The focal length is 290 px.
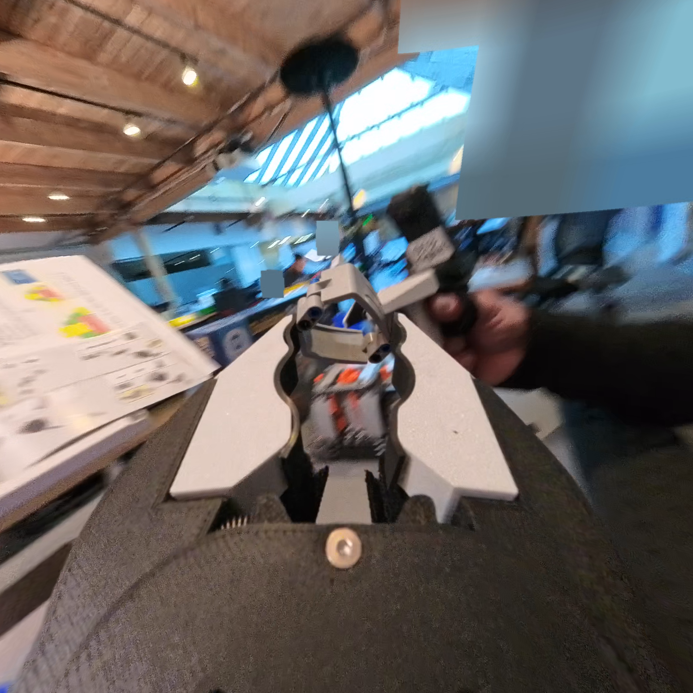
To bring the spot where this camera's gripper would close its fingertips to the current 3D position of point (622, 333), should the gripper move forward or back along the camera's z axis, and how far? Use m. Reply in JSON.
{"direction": "forward", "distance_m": 0.128}

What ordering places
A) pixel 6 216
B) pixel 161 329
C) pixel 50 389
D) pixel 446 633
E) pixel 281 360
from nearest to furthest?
pixel 446 633 < pixel 281 360 < pixel 50 389 < pixel 161 329 < pixel 6 216

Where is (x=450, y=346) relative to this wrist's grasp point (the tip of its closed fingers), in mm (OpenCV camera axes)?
(88, 16, 94)

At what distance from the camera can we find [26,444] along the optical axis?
0.23 meters

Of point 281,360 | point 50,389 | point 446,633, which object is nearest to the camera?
point 446,633

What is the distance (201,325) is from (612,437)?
14.029 ft

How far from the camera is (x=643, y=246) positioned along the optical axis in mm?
3619

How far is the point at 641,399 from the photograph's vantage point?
0.28m

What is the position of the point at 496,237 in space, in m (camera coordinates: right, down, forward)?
(1.705, -1.239, 3.299)

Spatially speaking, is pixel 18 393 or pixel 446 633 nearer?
pixel 446 633

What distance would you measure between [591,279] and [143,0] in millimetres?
3615

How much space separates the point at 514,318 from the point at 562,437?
0.20 meters

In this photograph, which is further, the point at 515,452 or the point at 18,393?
the point at 18,393

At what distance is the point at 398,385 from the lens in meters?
0.10

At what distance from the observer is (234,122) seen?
4468 mm

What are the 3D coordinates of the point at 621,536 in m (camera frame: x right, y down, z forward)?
(0.210, 0.145, 0.222)

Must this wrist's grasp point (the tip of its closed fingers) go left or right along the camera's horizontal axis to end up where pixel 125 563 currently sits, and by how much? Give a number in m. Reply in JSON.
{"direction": "left", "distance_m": 0.039}

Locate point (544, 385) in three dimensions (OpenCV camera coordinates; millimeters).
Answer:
(192, 38, 282)

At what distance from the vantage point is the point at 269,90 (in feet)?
13.41

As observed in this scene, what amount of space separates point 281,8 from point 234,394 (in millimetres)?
4487

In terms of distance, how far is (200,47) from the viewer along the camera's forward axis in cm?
309.4

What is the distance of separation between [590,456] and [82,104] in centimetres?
543.5

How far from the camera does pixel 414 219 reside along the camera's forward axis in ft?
0.94

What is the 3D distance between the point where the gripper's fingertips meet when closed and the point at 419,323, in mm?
79

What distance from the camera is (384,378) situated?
0.40 metres
